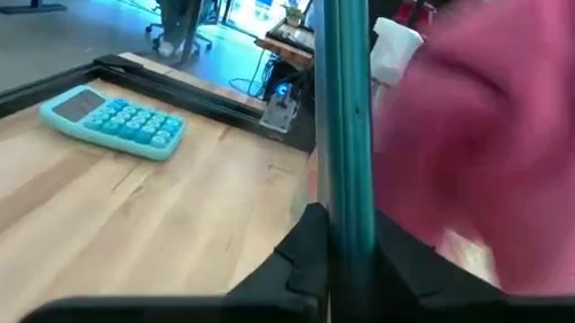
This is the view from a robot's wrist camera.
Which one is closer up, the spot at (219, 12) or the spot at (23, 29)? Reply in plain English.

The closer one is the spot at (23, 29).

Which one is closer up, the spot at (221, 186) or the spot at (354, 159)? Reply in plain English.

The closer one is the spot at (354, 159).

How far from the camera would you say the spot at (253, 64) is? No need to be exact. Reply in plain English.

That's 359 cm.

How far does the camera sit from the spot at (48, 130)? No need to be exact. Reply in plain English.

Maybe 46 cm.

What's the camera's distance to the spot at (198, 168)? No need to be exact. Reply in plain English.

Roughly 50 cm.

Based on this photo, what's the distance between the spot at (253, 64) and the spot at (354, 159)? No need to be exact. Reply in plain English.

Somewhere around 365 cm.

